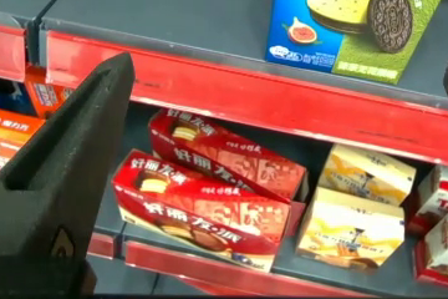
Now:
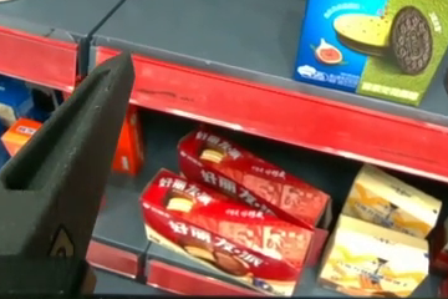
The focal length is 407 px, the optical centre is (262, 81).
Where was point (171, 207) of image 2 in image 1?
[144, 188]
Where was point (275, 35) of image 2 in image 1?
[244, 11]
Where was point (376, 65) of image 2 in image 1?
[353, 44]
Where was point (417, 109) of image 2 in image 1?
[395, 87]
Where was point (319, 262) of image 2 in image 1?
[297, 233]
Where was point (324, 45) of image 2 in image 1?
[297, 24]
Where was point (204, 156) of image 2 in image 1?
[177, 134]
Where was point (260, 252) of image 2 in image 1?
[238, 229]
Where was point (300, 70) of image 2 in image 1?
[272, 50]
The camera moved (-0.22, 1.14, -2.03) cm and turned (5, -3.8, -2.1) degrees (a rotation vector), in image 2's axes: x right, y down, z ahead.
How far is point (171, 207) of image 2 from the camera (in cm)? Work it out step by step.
In image 1: (144, 188)
Lens distortion: small
Without the rotation = (144, 188) rotated by (-5, 3.8, 2.1) degrees = (166, 221)
Disparity in y = 221 − 207 = 14 px
Pixels from centre = 221 − 81 = 140 px
Depth = (focal length × move down − pixels from centre × move ahead) ÷ disparity = (407 × 1.14 − 140 × (-2.03)) ÷ 14 = (463.98 − (-284.2)) ÷ 14 = 748.18 ÷ 14 = 53.4 cm
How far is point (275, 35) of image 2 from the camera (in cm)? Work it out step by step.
In image 1: (244, 11)
Lens distortion: small
Without the rotation = (244, 11) rotated by (-5, 3.8, 2.1) degrees = (273, 47)
Disparity in y = 47 − 35 = 12 px
Pixels from centre = 47 − 81 = -34 px
Depth = (focal length × move down − pixels from centre × move ahead) ÷ disparity = (407 × 1.14 − (-34) × (-2.03)) ÷ 12 = (463.98 − 69.02) ÷ 12 = 394.96 ÷ 12 = 32.9 cm
